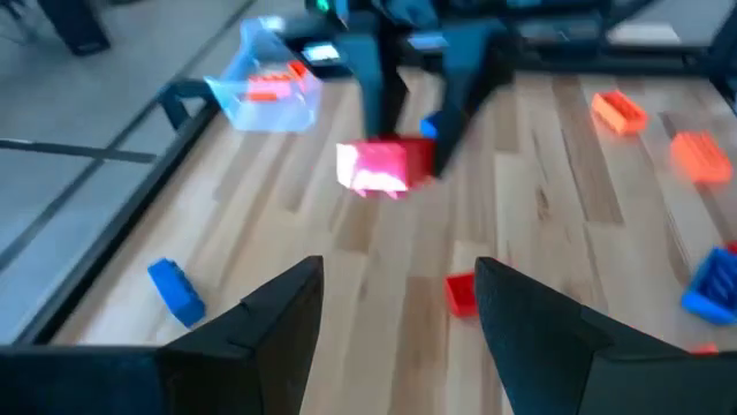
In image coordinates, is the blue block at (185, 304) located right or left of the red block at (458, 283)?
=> left
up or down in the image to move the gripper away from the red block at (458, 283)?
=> up
